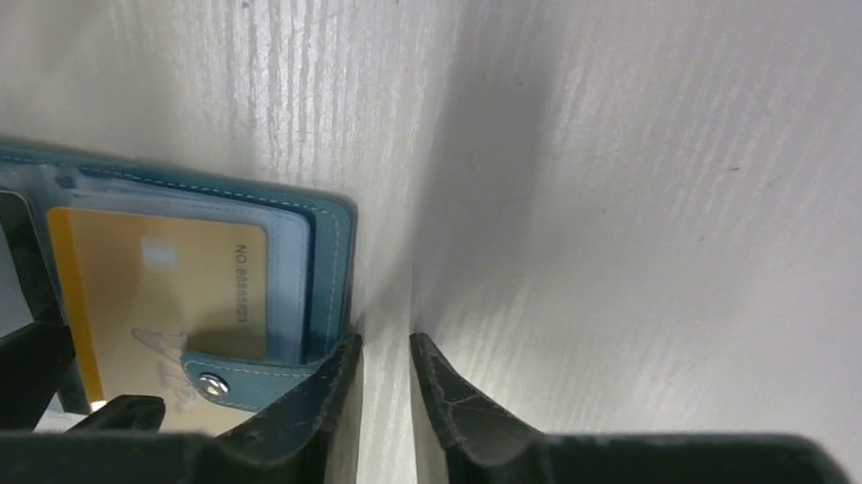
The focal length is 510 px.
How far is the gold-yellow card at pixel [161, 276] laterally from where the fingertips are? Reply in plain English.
61 millimetres to the left, roughly.
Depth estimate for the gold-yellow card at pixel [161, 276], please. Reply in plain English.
Its depth is about 140 millimetres.
